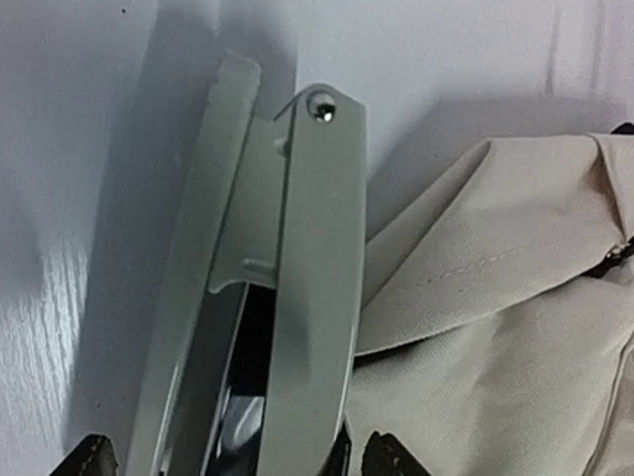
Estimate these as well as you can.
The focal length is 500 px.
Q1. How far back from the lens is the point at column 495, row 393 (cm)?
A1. 15.7 cm.

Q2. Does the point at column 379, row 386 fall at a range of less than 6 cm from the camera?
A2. Nope.

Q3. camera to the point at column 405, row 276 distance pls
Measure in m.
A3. 0.144 m.

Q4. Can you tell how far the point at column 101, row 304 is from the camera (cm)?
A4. 12.3 cm.

